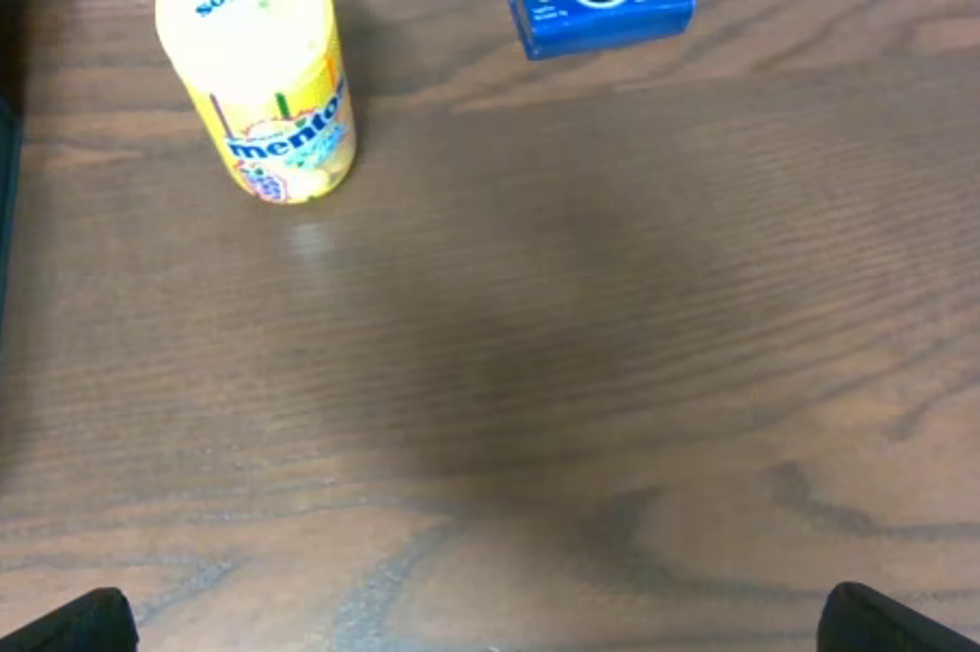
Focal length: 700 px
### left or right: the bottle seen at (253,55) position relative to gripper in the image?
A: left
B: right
A: left

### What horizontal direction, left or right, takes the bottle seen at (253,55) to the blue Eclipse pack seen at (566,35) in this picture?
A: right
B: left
A: right

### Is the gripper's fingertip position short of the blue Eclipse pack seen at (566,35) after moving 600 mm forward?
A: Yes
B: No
B: No

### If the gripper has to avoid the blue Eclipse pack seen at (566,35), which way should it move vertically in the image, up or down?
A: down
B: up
A: down

